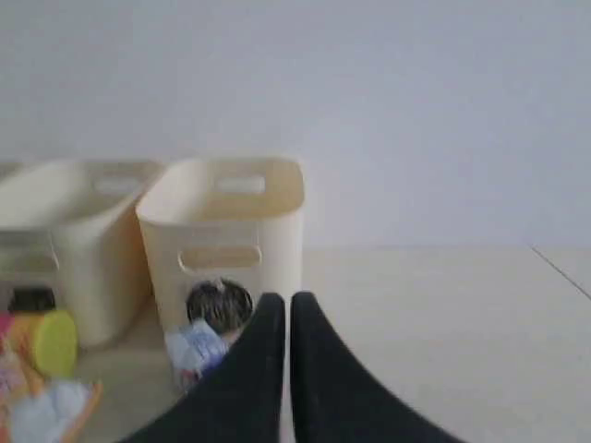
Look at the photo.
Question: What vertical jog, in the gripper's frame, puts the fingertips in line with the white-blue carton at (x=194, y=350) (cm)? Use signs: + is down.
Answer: 19.3

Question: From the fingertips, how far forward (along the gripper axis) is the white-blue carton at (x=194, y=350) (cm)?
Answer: 23.5

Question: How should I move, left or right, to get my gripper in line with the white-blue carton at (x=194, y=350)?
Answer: left

